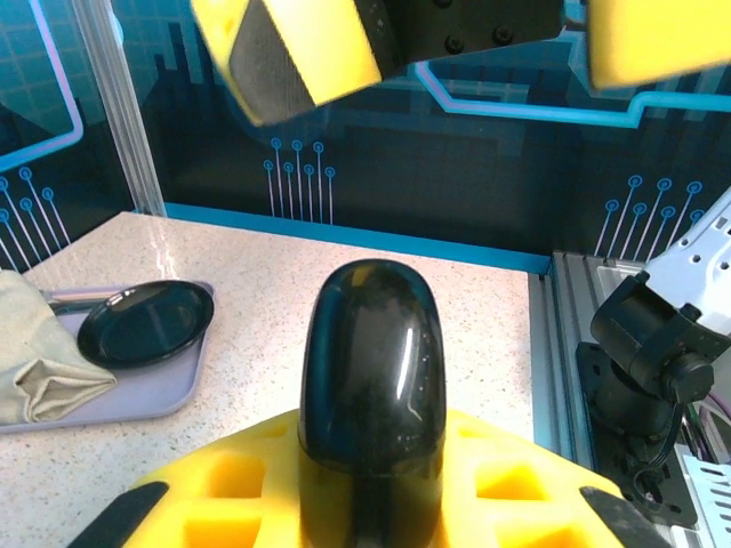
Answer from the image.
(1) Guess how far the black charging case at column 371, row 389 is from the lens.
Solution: Looks like 0.055 meters.
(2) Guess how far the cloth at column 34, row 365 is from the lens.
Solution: Looks like 0.408 meters.
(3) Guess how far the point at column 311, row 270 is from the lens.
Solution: Looks like 0.647 meters.
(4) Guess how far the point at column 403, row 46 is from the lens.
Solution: Looks like 0.150 meters.
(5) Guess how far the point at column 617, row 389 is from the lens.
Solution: Looks like 0.393 meters.
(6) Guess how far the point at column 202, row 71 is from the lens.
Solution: Looks like 0.688 meters.
